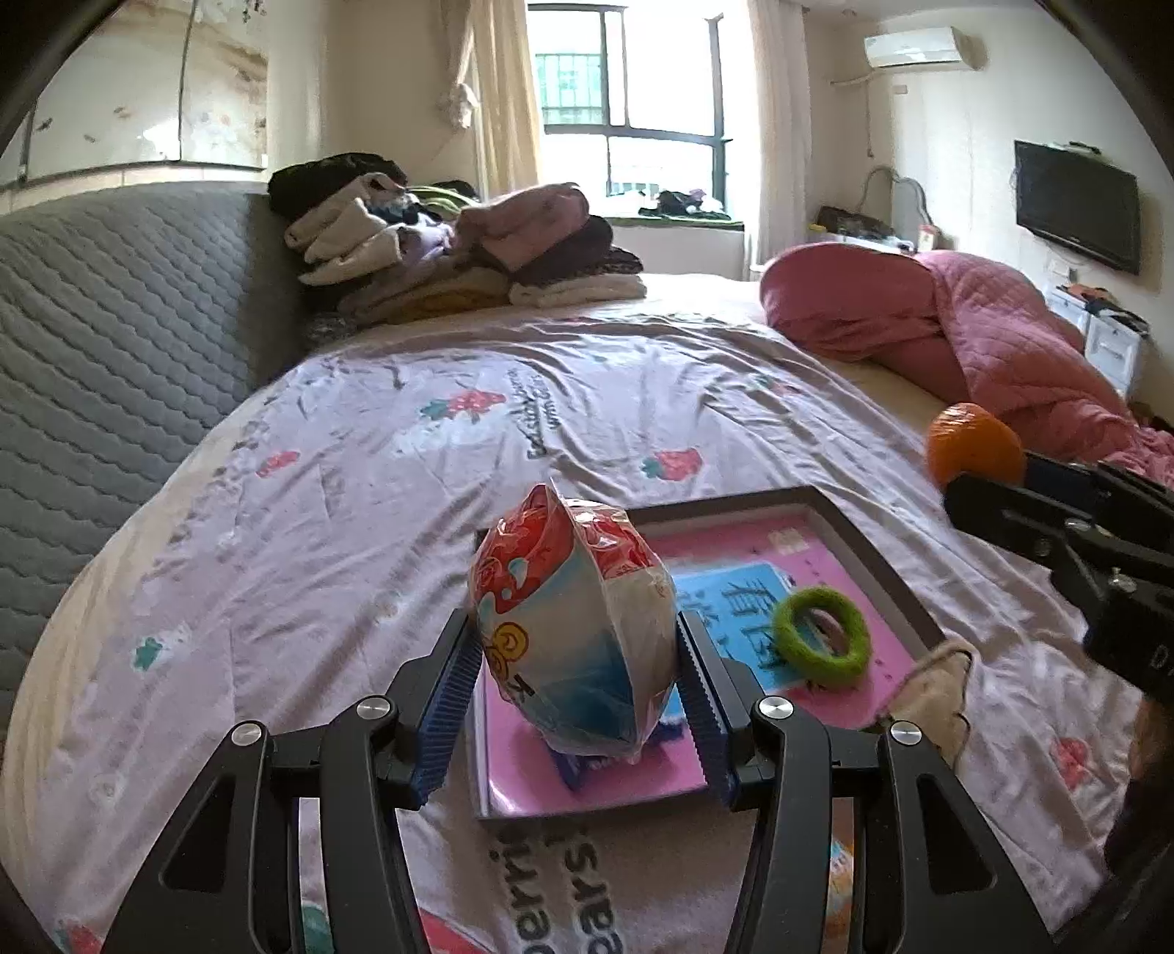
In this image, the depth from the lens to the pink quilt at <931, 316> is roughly 64 centimetres.
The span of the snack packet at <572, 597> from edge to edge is 5 centimetres.
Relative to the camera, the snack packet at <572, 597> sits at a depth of 9 centimetres.
